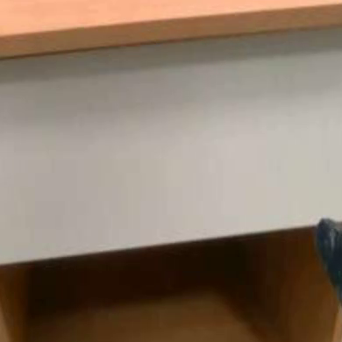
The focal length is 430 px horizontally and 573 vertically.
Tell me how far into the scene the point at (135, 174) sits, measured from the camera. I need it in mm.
That's 380 mm.
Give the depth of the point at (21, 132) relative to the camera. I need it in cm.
I'd say 34.2 cm.
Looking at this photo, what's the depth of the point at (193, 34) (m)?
Close to 0.338 m.
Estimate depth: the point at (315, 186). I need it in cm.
Around 42.5 cm.
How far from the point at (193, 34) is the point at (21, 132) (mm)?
Roughly 149 mm in a straight line.
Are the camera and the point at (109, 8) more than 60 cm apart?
Nope.
